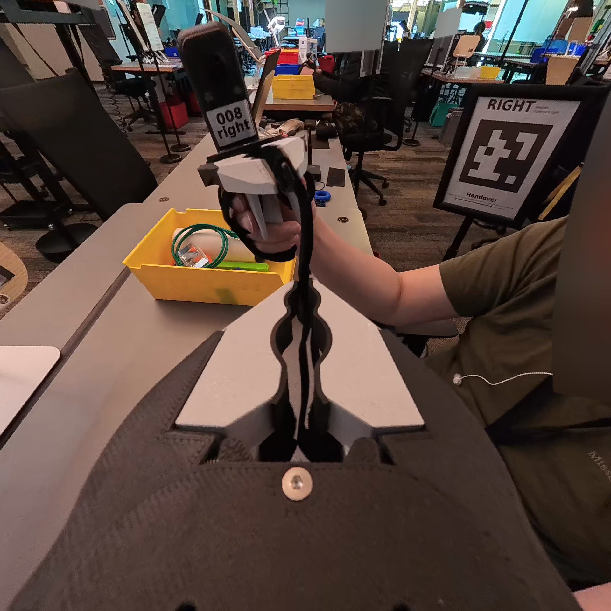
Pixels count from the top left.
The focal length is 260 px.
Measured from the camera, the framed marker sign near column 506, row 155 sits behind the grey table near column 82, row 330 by 186 mm.
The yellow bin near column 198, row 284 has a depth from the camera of 481 mm.
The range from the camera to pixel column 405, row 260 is 1814 mm.
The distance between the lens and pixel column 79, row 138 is 854 mm.
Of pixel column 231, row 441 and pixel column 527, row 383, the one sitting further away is pixel column 527, row 383.
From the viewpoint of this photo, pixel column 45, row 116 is 760 mm away.
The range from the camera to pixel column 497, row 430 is 345 mm.
